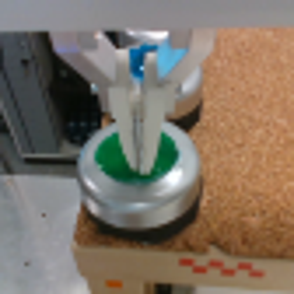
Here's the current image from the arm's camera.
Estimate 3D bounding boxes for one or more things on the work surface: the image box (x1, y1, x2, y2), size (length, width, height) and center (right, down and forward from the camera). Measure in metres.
round silver button: [77, 122, 200, 231], [0.064, 0.055, 0.037], [-0.004, 0.022, 0.206] m

